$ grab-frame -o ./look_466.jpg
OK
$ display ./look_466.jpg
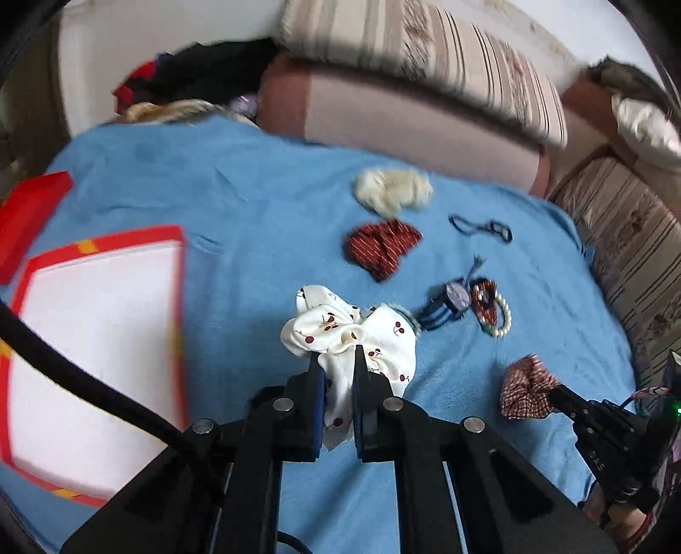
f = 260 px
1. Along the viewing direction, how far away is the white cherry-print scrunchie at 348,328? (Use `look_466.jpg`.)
5.1 inches.
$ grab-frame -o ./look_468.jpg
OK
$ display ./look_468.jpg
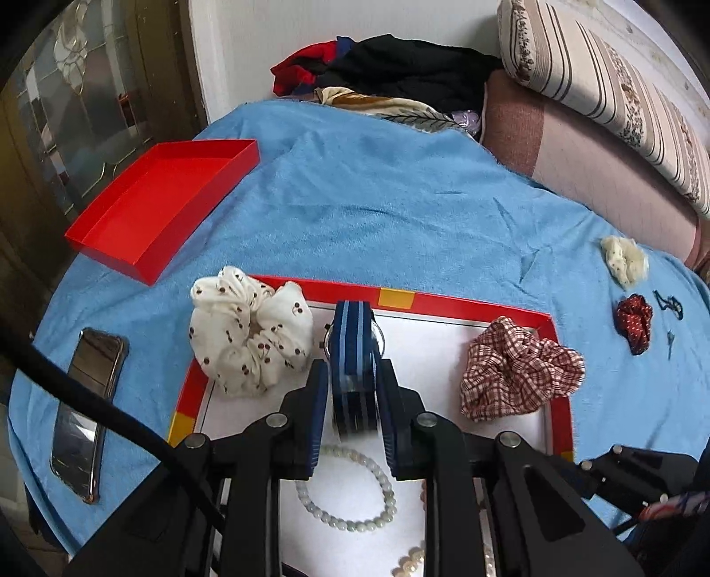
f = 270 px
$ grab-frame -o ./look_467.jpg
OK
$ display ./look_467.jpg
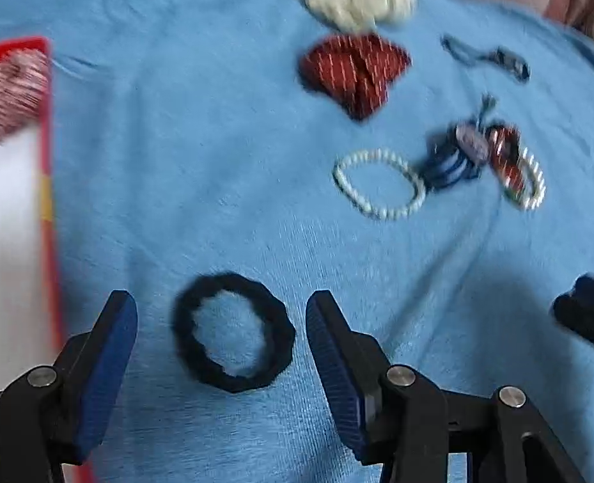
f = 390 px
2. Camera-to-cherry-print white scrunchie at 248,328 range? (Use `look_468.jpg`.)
6.1 inches.
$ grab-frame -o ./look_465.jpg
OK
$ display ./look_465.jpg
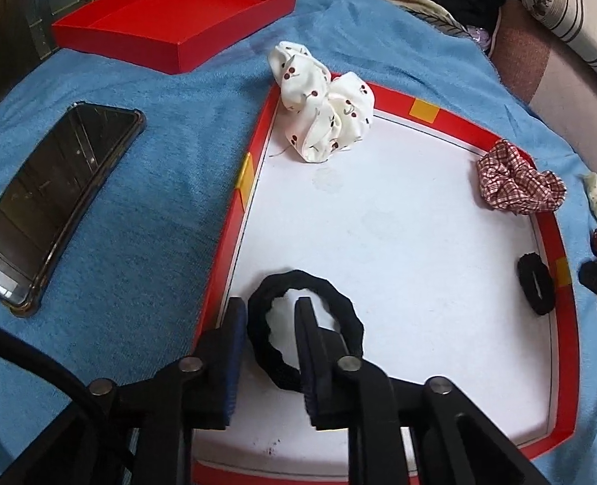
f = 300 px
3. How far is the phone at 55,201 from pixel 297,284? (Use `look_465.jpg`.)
6.0 inches.
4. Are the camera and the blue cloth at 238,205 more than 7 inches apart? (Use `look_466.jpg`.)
Yes.
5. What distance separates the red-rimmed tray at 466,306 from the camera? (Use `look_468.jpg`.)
7.6 inches.
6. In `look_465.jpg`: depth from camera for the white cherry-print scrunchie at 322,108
6.2 inches.
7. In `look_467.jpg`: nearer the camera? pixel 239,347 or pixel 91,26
Pixel 239,347.
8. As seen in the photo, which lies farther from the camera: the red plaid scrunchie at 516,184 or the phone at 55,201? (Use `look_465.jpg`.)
The red plaid scrunchie.
